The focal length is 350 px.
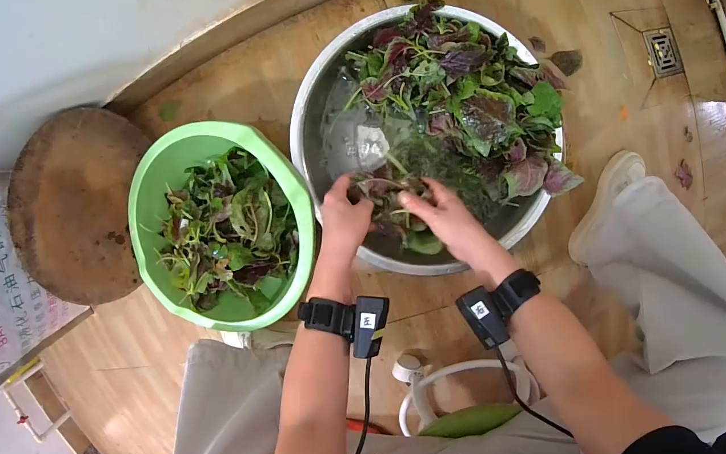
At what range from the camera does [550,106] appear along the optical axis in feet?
1.35

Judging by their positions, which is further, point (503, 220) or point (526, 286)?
point (503, 220)

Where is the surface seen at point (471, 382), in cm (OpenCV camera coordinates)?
(22.6, 32.7, 66.4)

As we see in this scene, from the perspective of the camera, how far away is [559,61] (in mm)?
484

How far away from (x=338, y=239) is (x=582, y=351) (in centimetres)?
29.7

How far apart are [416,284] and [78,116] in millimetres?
644

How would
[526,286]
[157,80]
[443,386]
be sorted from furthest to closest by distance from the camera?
1. [443,386]
2. [157,80]
3. [526,286]

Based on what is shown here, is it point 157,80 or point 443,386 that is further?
point 443,386

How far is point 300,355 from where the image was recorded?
14.04 inches

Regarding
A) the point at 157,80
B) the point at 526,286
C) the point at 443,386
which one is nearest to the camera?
the point at 526,286

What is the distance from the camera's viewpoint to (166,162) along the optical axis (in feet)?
1.87

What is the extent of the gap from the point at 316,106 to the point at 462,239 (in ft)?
0.91

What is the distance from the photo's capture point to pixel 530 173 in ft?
1.33

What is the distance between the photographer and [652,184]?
0.35 metres

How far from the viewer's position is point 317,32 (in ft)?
1.73

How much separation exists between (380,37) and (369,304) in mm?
350

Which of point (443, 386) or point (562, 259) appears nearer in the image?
point (562, 259)

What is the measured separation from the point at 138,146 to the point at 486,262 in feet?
1.96

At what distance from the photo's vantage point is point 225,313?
601mm

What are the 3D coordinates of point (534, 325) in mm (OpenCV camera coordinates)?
(184, 108, 338)

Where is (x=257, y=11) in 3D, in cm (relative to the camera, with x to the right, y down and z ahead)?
(-16.4, -33.1, 45.4)

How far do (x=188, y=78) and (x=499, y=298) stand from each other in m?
0.64

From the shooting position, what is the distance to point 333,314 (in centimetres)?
37.1
